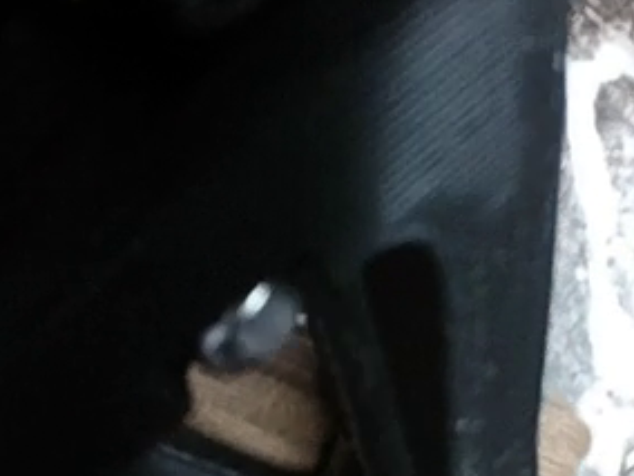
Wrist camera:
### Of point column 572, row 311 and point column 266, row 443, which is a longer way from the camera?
Seen from the camera, of point column 572, row 311 and point column 266, row 443 the further one is point column 572, row 311.

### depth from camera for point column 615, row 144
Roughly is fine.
The camera is separated from point column 615, row 144 by 124 mm.

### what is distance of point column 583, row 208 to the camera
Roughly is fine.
Seen from the camera, point column 583, row 208 lies at a depth of 120 mm.

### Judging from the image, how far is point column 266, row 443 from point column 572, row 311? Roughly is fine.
The actual distance between point column 266, row 443 and point column 572, row 311 is close to 56 mm.

